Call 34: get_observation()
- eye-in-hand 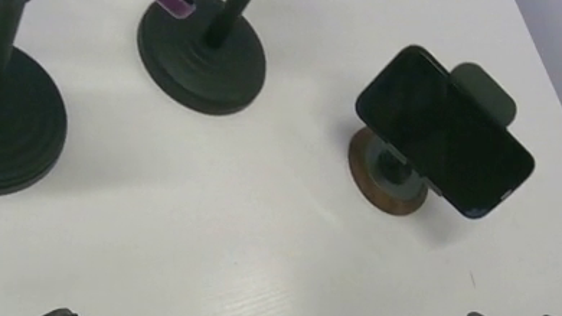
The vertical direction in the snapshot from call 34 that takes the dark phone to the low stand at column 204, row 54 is up.
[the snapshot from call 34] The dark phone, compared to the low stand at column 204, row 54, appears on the right side in the image.
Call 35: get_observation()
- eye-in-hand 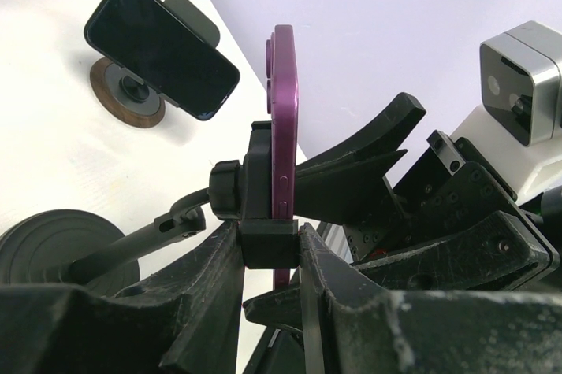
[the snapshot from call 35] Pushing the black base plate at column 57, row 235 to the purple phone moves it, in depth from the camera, closer
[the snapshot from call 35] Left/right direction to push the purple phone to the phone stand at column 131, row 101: left.
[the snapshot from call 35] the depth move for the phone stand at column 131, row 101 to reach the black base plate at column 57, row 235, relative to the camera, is closer
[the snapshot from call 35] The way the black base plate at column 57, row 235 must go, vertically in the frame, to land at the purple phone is up.
